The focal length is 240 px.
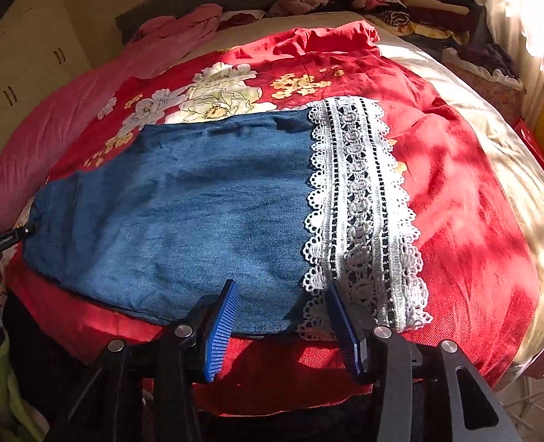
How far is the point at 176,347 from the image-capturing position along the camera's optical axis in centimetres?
6.6

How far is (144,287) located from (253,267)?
91 millimetres

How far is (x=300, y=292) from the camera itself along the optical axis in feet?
0.428

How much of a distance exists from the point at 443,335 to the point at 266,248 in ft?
0.392

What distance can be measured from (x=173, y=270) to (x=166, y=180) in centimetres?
10.2

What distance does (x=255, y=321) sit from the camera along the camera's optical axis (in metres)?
0.126

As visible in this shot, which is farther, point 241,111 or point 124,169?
point 241,111

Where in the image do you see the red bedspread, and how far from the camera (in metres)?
(457, 190), 0.145 metres

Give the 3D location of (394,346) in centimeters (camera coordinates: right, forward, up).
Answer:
(4.0, 6.2, -4.1)

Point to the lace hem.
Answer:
(361, 214)

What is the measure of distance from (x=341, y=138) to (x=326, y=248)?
4.06 inches

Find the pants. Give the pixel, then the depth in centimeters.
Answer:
(177,214), 19.2 centimeters

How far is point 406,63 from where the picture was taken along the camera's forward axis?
34.6 cm

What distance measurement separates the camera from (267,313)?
0.129 meters

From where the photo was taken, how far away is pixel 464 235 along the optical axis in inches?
4.88

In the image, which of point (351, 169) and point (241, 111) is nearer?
point (351, 169)

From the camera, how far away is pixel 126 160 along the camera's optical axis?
0.268m

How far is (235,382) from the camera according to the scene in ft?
0.391

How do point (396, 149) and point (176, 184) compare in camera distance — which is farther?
point (176, 184)

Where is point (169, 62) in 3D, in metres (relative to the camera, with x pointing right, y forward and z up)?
(-0.433, 0.747, 0.662)
